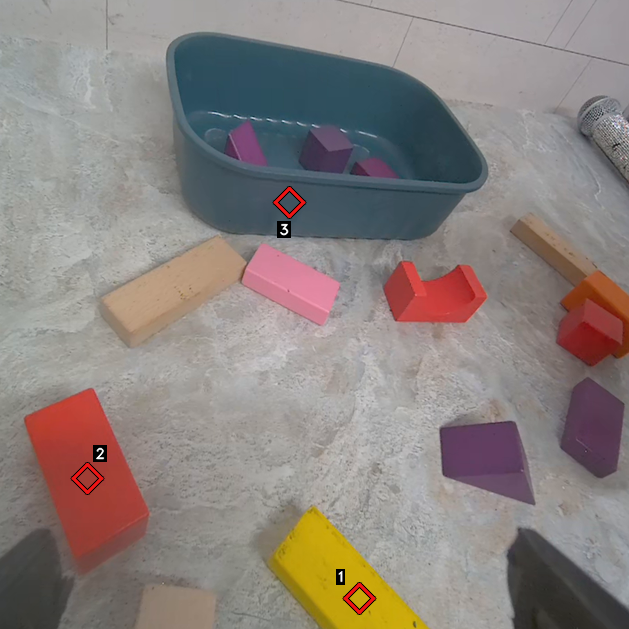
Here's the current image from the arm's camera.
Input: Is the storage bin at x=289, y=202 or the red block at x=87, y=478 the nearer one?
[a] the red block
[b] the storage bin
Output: a
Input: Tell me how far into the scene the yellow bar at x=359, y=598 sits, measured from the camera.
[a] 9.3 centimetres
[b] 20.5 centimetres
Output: b
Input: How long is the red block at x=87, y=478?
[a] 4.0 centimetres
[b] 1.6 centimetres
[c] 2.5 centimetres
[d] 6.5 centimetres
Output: d
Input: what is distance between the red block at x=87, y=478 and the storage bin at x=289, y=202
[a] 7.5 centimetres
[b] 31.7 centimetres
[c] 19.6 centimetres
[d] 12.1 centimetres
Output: c
